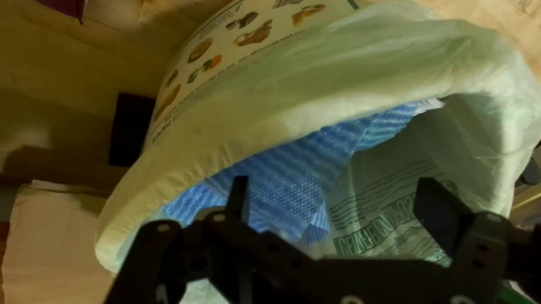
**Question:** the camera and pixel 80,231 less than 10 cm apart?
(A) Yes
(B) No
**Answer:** (B)

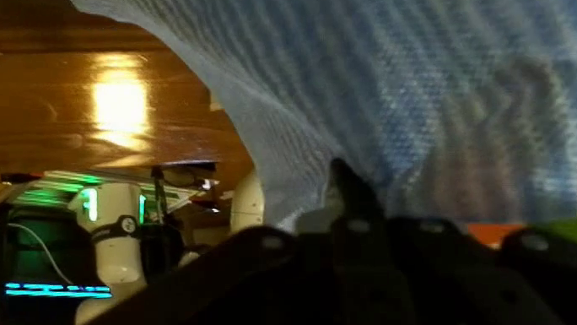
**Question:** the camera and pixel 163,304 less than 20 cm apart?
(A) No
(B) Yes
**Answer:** (B)

